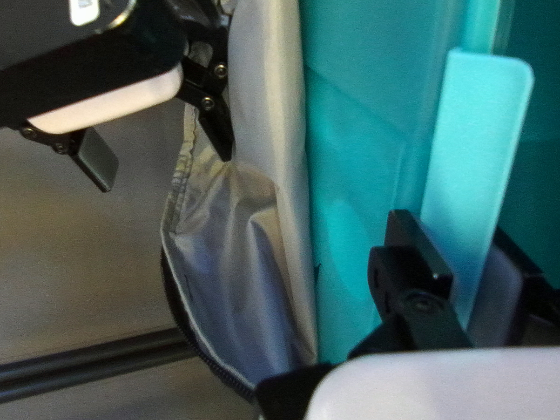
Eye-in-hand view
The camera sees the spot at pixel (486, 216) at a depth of 0.134 m.
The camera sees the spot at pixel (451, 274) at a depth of 0.126 m.
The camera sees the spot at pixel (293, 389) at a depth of 0.102 m.
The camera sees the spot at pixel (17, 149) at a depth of 0.630 m.
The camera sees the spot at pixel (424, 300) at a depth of 0.119 m.
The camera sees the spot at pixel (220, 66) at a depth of 0.274 m.
